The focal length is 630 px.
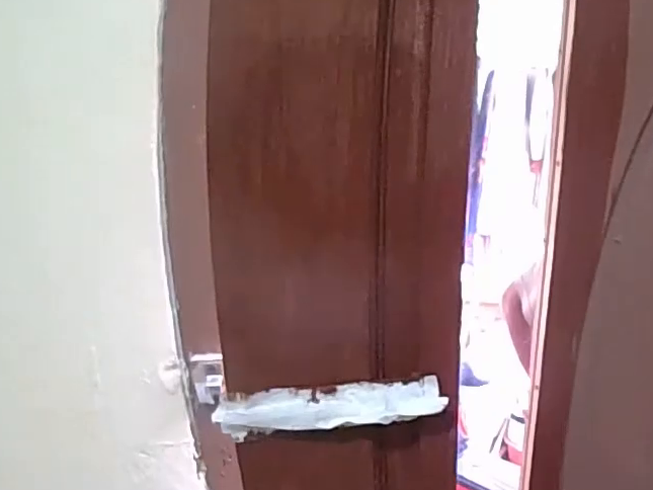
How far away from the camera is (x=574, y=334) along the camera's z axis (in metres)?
0.42

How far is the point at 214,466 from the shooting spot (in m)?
0.49

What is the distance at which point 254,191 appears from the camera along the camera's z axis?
377mm

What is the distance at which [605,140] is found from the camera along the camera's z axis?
0.38 m

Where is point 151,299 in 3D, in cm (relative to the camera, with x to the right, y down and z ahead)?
(-13.1, 3.5, 44.9)

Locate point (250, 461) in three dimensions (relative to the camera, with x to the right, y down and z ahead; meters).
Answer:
(-0.058, 0.148, 0.423)

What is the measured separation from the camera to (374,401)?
40.5 cm

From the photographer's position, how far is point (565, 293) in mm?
408

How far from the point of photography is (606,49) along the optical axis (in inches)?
14.15

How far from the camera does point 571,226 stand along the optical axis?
394mm

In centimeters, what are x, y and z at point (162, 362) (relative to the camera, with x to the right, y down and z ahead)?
(-12.8, 8.3, 46.2)

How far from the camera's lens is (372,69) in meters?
0.36
